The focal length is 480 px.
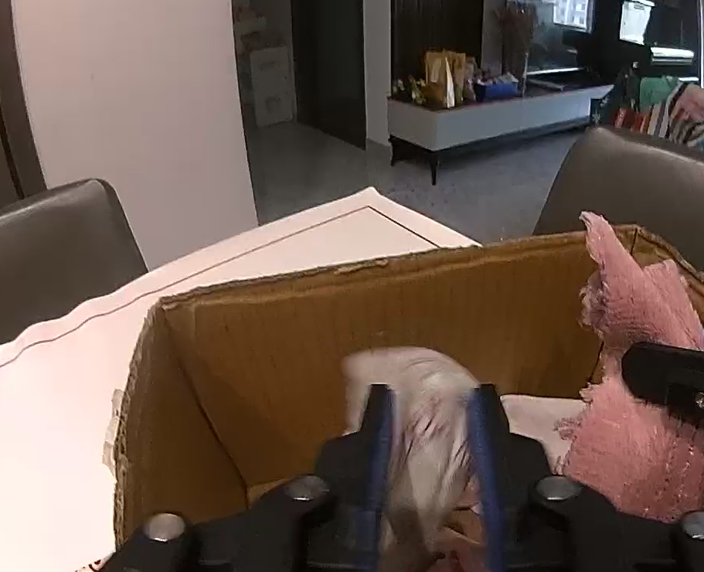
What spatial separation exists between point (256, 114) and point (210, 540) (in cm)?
360.7

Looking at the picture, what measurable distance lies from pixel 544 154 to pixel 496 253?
2.853 m

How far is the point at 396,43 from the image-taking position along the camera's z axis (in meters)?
2.272

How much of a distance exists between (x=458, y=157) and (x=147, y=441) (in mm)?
2648

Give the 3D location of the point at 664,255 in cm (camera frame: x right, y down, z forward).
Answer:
(14.7, -1.4, 18.9)

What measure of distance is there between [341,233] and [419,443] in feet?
1.413

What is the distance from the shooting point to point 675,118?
38.71 inches

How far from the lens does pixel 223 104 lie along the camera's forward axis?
1243mm

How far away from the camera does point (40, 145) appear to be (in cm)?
99.9

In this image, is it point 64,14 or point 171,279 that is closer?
point 171,279

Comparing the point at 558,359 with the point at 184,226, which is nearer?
the point at 558,359

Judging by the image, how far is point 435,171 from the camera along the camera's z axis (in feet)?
7.838

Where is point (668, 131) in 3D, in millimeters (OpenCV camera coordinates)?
(823, -417, 1006)

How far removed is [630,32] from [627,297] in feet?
13.349

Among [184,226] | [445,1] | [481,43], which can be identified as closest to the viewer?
[184,226]

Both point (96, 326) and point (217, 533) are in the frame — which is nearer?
point (217, 533)

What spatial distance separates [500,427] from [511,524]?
2.9 cm

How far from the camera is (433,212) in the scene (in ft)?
7.021

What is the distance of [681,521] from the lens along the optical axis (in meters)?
0.059

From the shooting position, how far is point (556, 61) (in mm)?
2827

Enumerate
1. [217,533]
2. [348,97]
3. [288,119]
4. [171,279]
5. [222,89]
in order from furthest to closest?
[288,119]
[348,97]
[222,89]
[171,279]
[217,533]

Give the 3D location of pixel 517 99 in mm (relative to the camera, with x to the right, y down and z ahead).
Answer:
(890, -1043, 2379)

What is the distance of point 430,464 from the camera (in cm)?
11.7
